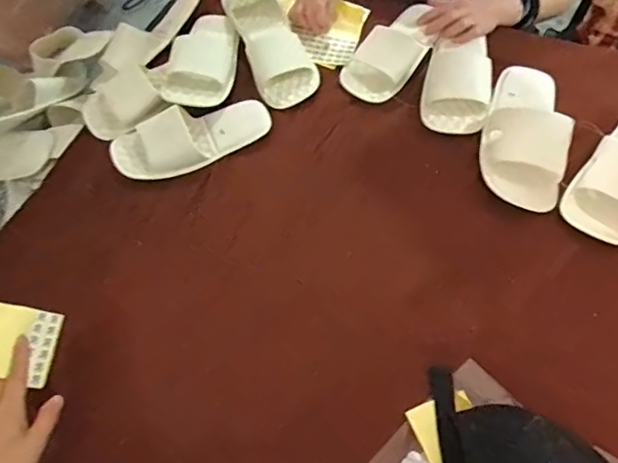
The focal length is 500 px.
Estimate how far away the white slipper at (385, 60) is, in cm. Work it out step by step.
Opposite edges: (427, 5), (357, 98)
Real size across the view: about 19.5 cm
Size in pixels = sqrt((427 - 357)^2 + (98 - 5)^2) = 116 px
Depth = focal length * real size / size in pixels = 500 * 19.5 / 116 = 84.1 cm
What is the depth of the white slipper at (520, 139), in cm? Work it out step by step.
Opposite edges: (543, 71), (510, 204)
Real size across the view: about 20.4 cm
Size in pixels = sqrt((543 - 510)^2 + (204 - 71)^2) = 137 px
Depth = focal length * real size / size in pixels = 500 * 20.4 / 137 = 74.5 cm
